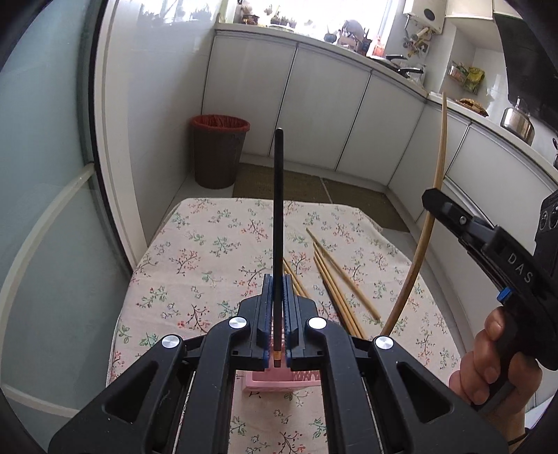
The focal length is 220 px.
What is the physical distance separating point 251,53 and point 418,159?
3.458ft

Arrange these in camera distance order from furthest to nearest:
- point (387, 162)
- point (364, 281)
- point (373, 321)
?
point (387, 162)
point (364, 281)
point (373, 321)

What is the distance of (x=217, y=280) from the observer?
0.331 meters

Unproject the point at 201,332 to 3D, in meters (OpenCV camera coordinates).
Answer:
(-0.108, 0.142, 0.259)

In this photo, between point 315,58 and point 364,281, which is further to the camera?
point 315,58

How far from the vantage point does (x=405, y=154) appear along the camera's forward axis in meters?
1.129

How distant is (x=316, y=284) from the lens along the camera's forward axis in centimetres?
37.0

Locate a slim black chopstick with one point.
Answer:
(278,224)

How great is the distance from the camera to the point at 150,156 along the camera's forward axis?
0.542 meters

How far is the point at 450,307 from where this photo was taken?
2.334ft

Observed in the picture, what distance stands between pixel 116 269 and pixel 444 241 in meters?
1.184

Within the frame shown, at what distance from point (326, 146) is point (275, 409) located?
1.184 meters

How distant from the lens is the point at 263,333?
78 mm

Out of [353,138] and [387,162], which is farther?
[387,162]

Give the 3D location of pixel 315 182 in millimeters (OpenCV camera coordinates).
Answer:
(214, -271, 1226)

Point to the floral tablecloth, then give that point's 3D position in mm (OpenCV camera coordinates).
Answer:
(216, 251), at (-111, 41, 372)

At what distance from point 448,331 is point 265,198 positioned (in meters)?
0.878

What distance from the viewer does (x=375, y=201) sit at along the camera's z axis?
1247 millimetres

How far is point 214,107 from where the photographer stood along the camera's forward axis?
3.082ft
